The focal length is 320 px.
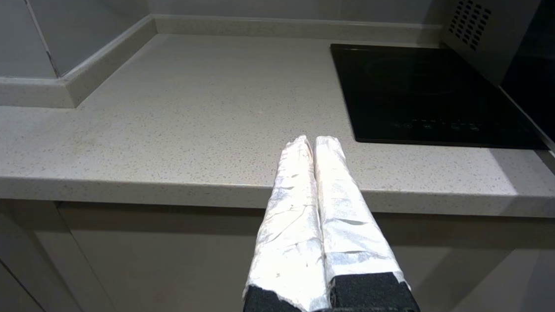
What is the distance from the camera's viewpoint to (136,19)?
77.0 centimetres

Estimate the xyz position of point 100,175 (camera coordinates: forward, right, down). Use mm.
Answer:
(394, -216, 24)

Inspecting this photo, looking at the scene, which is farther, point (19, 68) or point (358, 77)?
point (358, 77)

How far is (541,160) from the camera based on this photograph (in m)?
0.444

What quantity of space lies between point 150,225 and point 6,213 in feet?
0.686

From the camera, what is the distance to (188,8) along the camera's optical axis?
2.750 feet

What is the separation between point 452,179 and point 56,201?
1.741 ft

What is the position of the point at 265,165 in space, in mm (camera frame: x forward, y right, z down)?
(418, -15, 13)

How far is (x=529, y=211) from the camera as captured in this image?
402mm

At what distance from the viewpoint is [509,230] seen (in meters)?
0.448

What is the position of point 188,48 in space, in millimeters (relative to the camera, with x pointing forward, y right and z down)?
(757, -205, -248)

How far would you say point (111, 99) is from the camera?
549mm

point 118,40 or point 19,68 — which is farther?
point 118,40

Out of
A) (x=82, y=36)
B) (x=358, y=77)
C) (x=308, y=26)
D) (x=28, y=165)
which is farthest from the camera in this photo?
(x=308, y=26)

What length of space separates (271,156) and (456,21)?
0.615 metres

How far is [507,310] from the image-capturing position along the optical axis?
57.8 cm

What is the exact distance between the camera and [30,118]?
1.629 ft

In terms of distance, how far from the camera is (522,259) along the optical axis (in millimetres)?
485

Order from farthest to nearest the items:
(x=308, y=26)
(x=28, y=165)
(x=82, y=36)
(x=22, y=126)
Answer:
(x=308, y=26)
(x=82, y=36)
(x=22, y=126)
(x=28, y=165)

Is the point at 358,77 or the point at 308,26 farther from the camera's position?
the point at 308,26

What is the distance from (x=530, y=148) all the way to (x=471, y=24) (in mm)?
347

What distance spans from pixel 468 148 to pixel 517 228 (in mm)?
131

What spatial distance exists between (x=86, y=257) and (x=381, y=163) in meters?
0.483
